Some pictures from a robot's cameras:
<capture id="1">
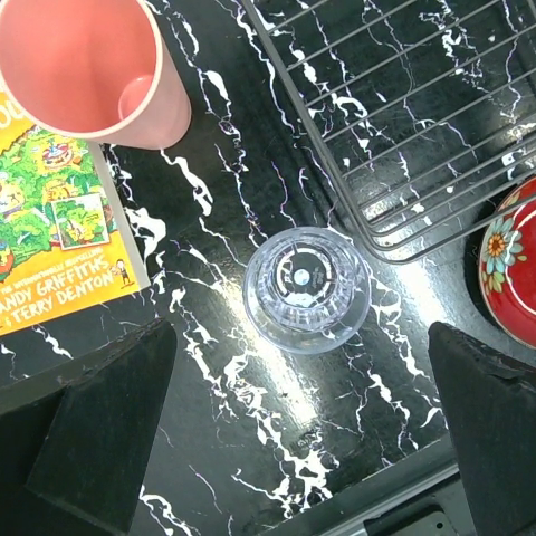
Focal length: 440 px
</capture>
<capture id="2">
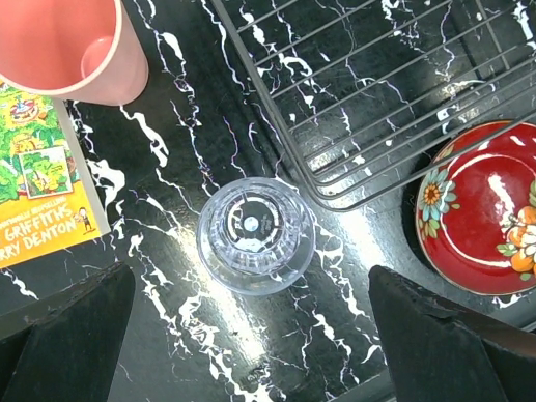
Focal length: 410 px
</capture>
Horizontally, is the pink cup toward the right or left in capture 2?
left

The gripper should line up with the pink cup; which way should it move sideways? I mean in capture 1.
left

